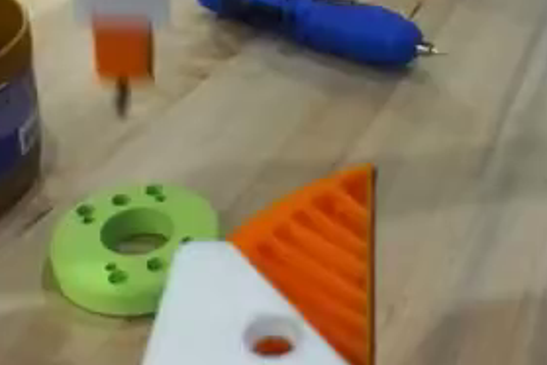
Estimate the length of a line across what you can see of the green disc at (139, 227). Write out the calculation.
Physical size ≈ 8.5 cm
Endpoints: (76, 303), (174, 187)
Size in pixels = √((174 - 76)² + (303 - 187)²) = 152 px
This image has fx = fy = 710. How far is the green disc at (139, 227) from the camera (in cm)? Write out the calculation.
Distance from the camera = focal length · physical size / size in pixels = 710 · 8.5 / 152 = 39.7 cm
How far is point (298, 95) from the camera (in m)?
0.546
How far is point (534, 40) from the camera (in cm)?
65.8
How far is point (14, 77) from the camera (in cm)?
38.0
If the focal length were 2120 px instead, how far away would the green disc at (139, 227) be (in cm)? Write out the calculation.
Distance from the camera = focal length · physical size / size in pixels = 2120 · 8.5 / 152 = 118.6 cm
